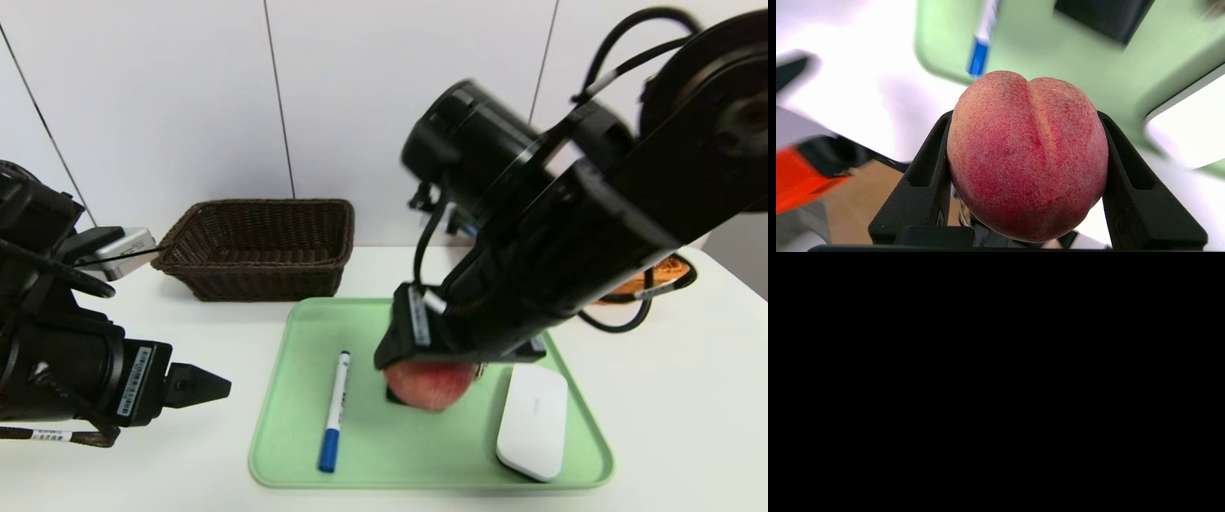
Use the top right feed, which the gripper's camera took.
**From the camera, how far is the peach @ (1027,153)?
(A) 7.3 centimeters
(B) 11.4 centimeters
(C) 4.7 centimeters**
A

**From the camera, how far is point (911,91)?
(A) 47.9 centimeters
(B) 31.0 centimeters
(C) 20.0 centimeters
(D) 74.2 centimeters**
B

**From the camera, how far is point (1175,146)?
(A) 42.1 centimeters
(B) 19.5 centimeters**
B

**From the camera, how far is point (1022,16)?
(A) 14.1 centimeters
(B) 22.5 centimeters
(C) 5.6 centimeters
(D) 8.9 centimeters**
B

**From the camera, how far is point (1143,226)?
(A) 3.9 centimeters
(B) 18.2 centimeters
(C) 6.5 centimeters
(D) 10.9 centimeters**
C

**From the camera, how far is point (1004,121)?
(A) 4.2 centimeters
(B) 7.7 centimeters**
B

